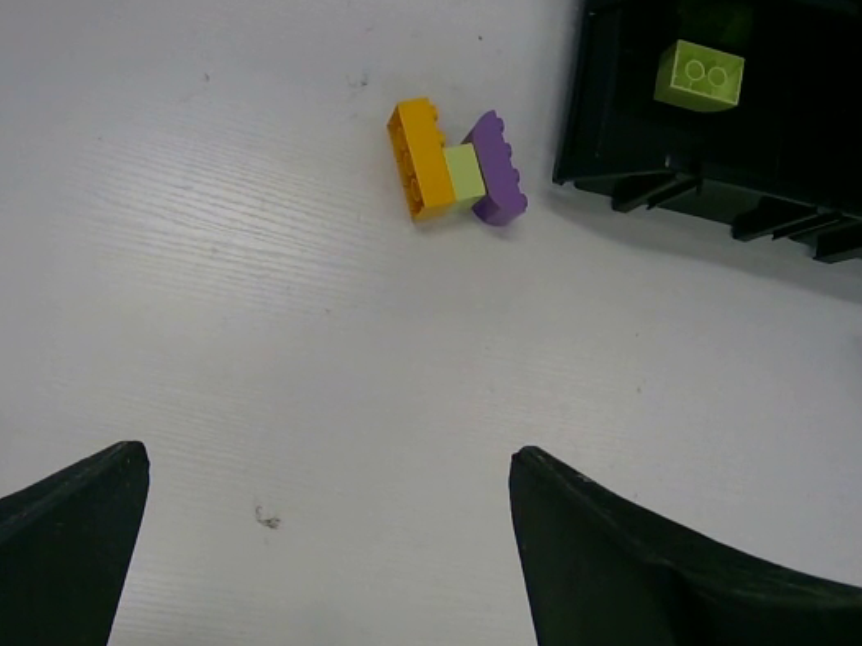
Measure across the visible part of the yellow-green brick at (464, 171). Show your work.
True size ≈ 3.6 cm
Edge pixels: (460, 144), (470, 207)
Size in the image = √((470 - 460)² + (207 - 144)²) = 64 px
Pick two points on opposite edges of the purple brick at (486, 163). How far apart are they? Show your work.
True size ≈ 5.9 cm
Edge pixels: (475, 126), (505, 223)
Size in the image = √((505 - 475)² + (223 - 126)²) = 102 px
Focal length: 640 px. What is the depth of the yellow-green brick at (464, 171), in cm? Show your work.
Distance = focal length · true size / size in the image = 640 · 3.6 / 64 = 36.0 cm
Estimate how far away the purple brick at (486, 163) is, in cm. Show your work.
Distance = focal length · true size / size in the image = 640 · 5.9 / 102 = 37.0 cm
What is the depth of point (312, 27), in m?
0.393
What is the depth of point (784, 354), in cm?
43.1
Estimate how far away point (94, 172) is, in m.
0.372
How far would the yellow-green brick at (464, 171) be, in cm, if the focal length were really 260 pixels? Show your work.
Distance = focal length · true size / size in the image = 260 · 3.6 / 64 = 14.6 cm
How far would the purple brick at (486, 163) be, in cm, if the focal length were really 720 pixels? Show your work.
Distance = focal length · true size / size in the image = 720 · 5.9 / 102 = 41.6 cm
